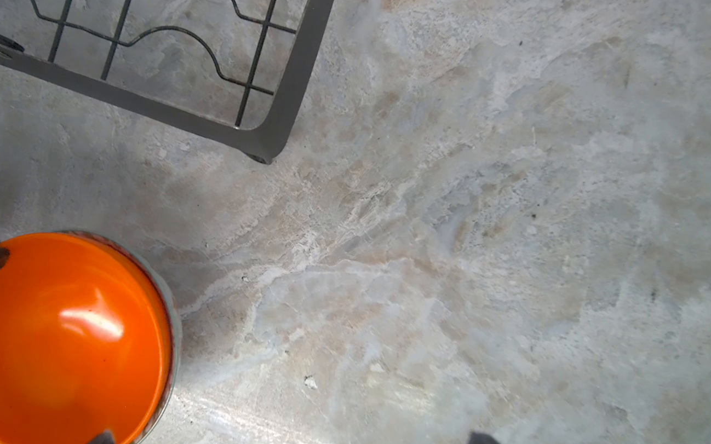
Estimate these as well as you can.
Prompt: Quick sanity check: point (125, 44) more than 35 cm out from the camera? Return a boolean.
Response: False

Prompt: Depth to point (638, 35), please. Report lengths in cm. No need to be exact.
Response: Approx. 25 cm.

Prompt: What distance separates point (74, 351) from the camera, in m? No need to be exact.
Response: Approx. 0.19 m.

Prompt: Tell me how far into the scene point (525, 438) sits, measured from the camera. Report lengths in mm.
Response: Approx. 235 mm.

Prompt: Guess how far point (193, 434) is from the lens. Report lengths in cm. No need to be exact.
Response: Approx. 22 cm.

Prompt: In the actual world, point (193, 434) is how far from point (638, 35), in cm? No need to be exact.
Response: Approx. 36 cm.

